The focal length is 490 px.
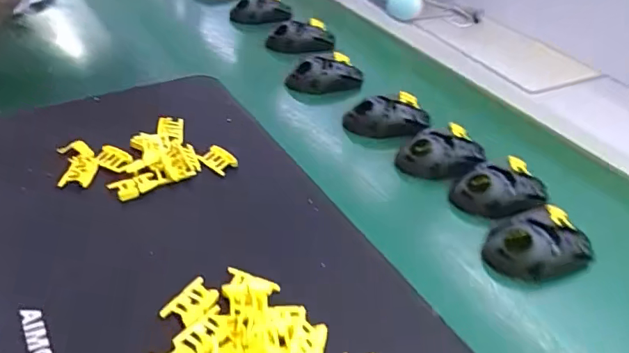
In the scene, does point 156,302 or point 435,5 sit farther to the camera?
point 435,5

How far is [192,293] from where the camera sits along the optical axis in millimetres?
390

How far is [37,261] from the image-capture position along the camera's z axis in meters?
0.524

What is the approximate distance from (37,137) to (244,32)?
1.395ft

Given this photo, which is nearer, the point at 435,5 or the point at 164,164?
the point at 164,164

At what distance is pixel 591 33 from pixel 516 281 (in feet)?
3.791

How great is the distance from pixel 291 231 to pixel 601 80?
0.695 m

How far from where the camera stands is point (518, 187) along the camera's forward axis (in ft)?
1.757

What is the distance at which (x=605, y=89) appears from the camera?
2.833 ft

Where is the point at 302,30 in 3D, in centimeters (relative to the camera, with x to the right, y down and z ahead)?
(-2.0, -23.7, 79.4)

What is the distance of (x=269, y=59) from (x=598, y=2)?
99.8cm

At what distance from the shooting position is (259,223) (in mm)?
523

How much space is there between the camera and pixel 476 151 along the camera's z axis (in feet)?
1.953

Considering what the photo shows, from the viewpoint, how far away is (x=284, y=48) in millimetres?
803

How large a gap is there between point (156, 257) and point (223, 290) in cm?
16.1

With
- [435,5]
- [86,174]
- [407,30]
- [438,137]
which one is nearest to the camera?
[86,174]

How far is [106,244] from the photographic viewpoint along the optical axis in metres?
0.518

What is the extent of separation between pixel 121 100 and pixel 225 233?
0.223 meters

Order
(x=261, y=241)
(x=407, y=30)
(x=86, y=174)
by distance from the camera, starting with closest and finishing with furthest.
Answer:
1. (x=86, y=174)
2. (x=261, y=241)
3. (x=407, y=30)

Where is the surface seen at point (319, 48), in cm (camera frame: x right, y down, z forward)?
(0.9, -21.1, 80.7)

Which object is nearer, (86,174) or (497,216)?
(86,174)

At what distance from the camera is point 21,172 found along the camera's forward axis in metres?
0.486

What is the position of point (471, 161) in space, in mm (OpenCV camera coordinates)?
(185, -18, 578)
